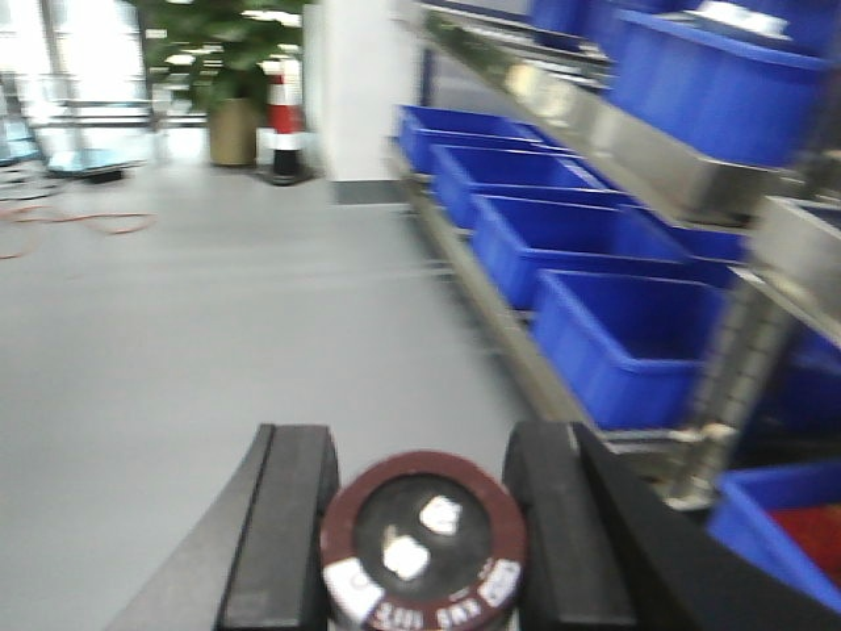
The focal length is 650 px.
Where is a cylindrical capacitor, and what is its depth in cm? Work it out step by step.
Position in the image: (425, 544)
Edge pixels: (319, 540), (526, 540)
Size in the image = 526 − 319 = 207 px
Physical size ≈ 3.1 cm
Depth = focal length × physical size ÷ size in the image = 650 × 3.1 ÷ 207 = 9.7 cm
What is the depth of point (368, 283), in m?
2.306
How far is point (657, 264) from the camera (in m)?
1.628
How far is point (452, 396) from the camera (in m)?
1.801
